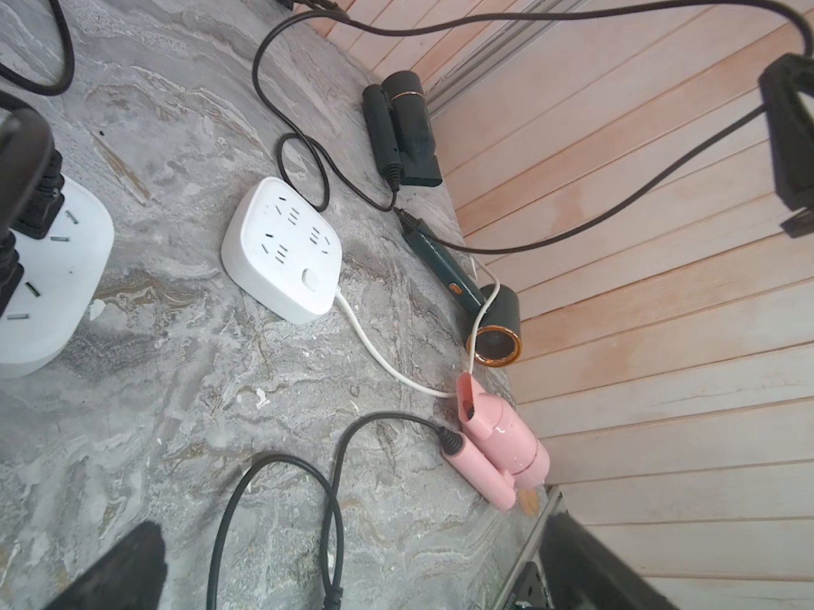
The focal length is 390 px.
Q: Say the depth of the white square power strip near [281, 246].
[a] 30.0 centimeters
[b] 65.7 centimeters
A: [a]
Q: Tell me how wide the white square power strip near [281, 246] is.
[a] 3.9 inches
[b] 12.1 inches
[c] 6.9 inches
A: [a]
